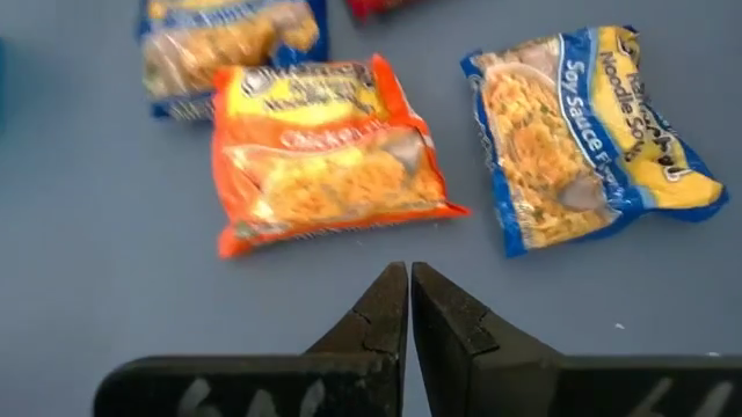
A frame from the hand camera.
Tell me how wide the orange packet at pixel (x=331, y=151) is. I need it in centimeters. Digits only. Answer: 12.8
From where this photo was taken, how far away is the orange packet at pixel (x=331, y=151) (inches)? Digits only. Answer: 7.9
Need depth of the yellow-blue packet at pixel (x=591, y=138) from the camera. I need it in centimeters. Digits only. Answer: 19.5
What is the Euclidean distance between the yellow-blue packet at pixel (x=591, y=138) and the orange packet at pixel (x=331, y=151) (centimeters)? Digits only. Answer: 13.7
